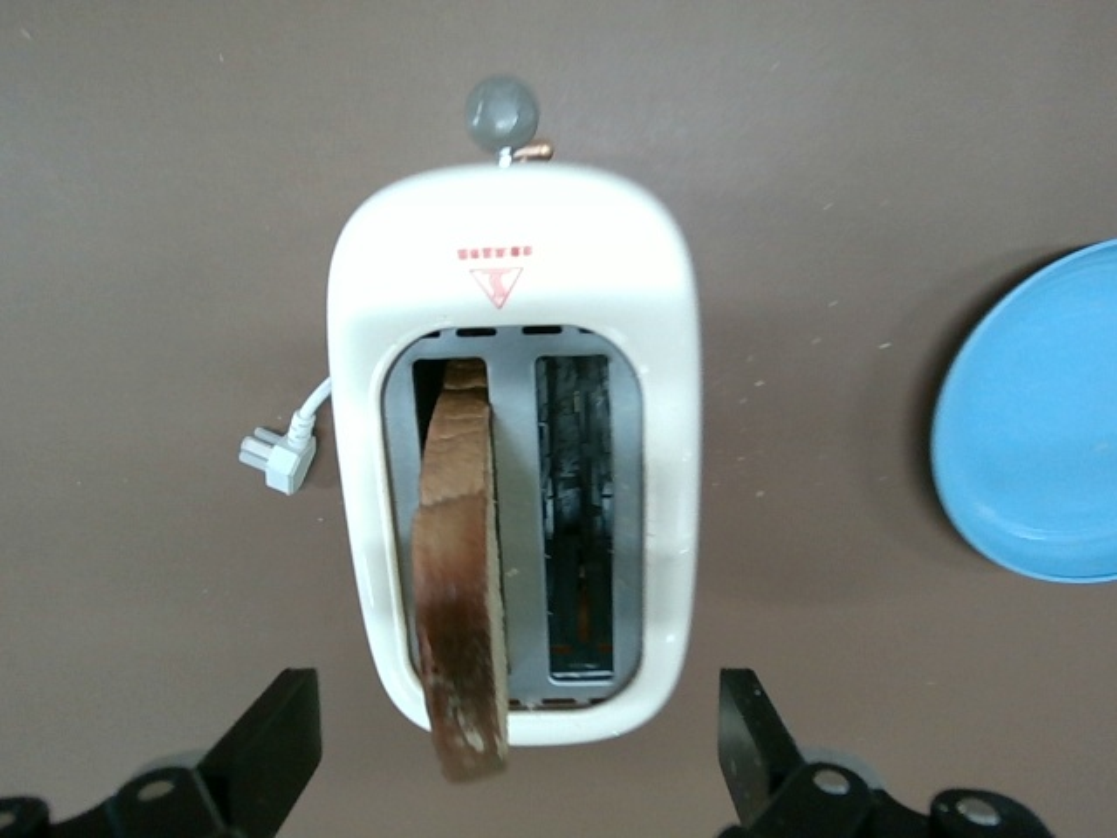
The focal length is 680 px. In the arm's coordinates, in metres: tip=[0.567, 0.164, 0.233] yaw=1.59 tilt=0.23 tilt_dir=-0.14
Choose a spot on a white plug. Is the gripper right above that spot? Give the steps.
White plug: pixel (276, 460)
Spot straight below the gripper: (544, 521)
Offset right in the image: about -0.160 m
Offset up in the image: about -0.024 m, ignoring height (the point only appears above the landing spot because of the viewpoint)
Image right, in the arm's axes = (cos(yaw), sin(yaw)) = (cos(1.59), sin(1.59)) = (-0.019, 1.000)
Image up, in the arm's axes = (-sin(yaw), cos(yaw)) = (-1.000, -0.019)
Move = offset right * image right + offset up * image up = -0.160 * (-0.019, 1.000) + (-0.024) * (-1.000, -0.019) = (0.027, -0.160) m
Target = tip + move = (0.567, 0.164) + (0.027, -0.160) = (0.594, 0.004) m
Length of the move = sqrt(0.027^2 + (-0.160)^2) = 0.162 m
Lined up (within 0.02 m)? 0.162 >= 0.02, so no
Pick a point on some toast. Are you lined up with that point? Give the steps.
Toast: pixel (461, 559)
Spot straight below the gripper: (544, 521)
Offset right in the image: about -0.017 m
Offset up in the image: about 0.024 m, ignoring height (the point only appears below the landing spot because of the viewpoint)
Image right, in the arm's axes = (cos(yaw), sin(yaw)) = (cos(1.59), sin(1.59)) = (-0.019, 1.000)
Image up, in the arm's axes = (-sin(yaw), cos(yaw)) = (-1.000, -0.019)
Move = offset right * image right + offset up * image up = -0.017 * (-0.019, 1.000) + 0.024 * (-1.000, -0.019) = (-0.024, -0.017) m
Target = tip + move = (0.567, 0.164) + (-0.024, -0.017) = (0.543, 0.147) m
Length of the move = sqrt((-0.024)^2 + (-0.017)^2) = 0.029 m
Lined up (within 0.02 m)? 0.029 >= 0.02, so no
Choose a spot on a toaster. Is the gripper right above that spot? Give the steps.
Toaster: pixel (517, 229)
Spot straight below the gripper: (544, 521)
Offset right in the image: about -0.005 m
Offset up in the image: about 0.103 m
Image right, in the arm's axes = (cos(yaw), sin(yaw)) = (cos(1.59), sin(1.59)) = (-0.019, 1.000)
Image up, in the arm's axes = (-sin(yaw), cos(yaw)) = (-1.000, -0.019)
Move = offset right * image right + offset up * image up = -0.005 * (-0.019, 1.000) + 0.103 * (-1.000, -0.019) = (-0.103, -0.007) m
Target = tip + move = (0.567, 0.164) + (-0.103, -0.007) = (0.464, 0.157) m
Length of the move = sqrt((-0.103)^2 + (-0.007)^2) = 0.103 m
Lined up (within 0.02 m)? 0.103 >= 0.02, so no
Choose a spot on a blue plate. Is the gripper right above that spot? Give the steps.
Blue plate: pixel (1034, 419)
Spot straight below the gripper: (544, 521)
Offset right in the image: about 0.273 m
Offset up in the image: about -0.011 m, ignoring height (the point only appears above the landing spot because of the viewpoint)
Image right, in the arm's axes = (cos(yaw), sin(yaw)) = (cos(1.59), sin(1.59)) = (-0.019, 1.000)
Image up, in the arm's axes = (-sin(yaw), cos(yaw)) = (-1.000, -0.019)
Move = offset right * image right + offset up * image up = 0.273 * (-0.019, 1.000) + (-0.011) * (-1.000, -0.019) = (0.006, 0.273) m
Target = tip + move = (0.567, 0.164) + (0.006, 0.273) = (0.573, 0.437) m
Length of the move = sqrt(0.006^2 + 0.273^2) = 0.273 m
Lined up (within 0.02 m)? 0.273 >= 0.02, so no
